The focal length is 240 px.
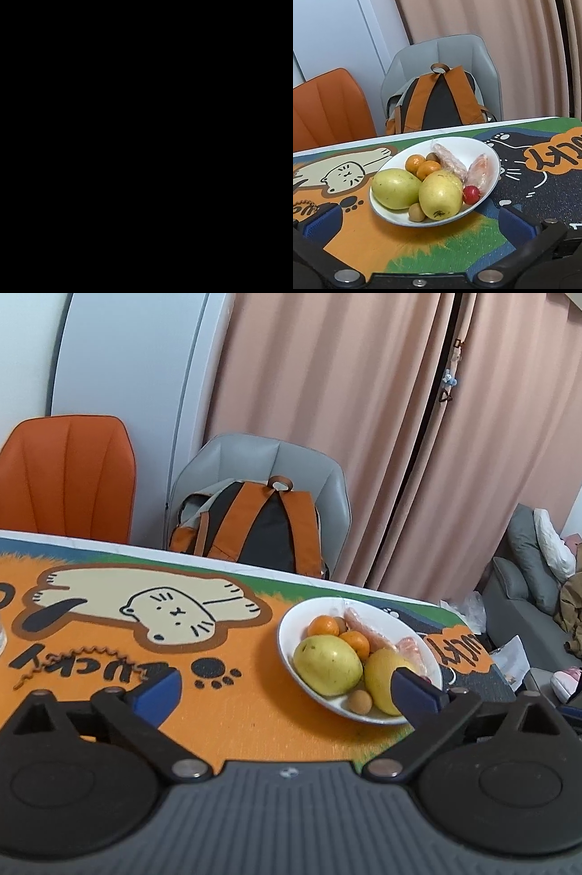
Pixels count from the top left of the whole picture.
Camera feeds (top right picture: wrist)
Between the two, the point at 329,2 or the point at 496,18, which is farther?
the point at 496,18

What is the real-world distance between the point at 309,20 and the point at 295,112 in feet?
1.632

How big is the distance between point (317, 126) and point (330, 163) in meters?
0.682

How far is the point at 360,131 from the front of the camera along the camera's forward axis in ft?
3.835

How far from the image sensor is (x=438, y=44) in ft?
3.039

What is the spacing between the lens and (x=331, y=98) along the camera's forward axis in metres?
1.136

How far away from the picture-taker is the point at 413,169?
409 millimetres

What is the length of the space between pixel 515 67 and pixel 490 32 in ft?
0.908

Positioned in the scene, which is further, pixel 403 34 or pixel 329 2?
pixel 403 34

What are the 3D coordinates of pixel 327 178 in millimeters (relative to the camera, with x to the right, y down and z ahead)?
(-255, 80, 523)

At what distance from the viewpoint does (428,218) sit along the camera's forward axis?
0.333 meters

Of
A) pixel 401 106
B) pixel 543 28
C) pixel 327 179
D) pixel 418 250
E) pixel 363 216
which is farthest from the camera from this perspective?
pixel 543 28

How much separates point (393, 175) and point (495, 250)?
0.581 feet

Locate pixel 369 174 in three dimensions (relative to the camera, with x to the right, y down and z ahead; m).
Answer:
(-0.143, 0.062, 0.497)

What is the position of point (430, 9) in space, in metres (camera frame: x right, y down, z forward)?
(-0.030, -0.860, 1.388)

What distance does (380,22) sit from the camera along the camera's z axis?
3.488ft

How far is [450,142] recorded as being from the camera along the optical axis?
17.60 inches

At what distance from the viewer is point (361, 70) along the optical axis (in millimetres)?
1157

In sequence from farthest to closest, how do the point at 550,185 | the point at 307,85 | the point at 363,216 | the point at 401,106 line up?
the point at 307,85 → the point at 401,106 → the point at 363,216 → the point at 550,185

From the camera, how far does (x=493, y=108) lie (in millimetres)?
799

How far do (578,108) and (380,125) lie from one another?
4.345 ft

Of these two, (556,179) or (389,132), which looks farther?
(389,132)

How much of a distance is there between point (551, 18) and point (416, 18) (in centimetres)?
85.9
